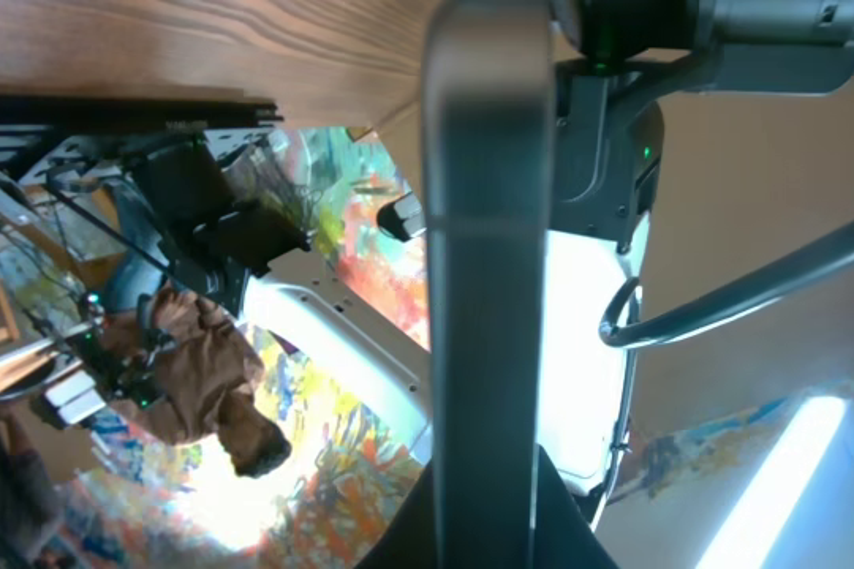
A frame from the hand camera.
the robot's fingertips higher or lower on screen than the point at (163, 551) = higher
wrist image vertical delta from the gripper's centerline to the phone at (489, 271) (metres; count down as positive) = -0.052
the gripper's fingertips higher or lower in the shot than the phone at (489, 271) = lower
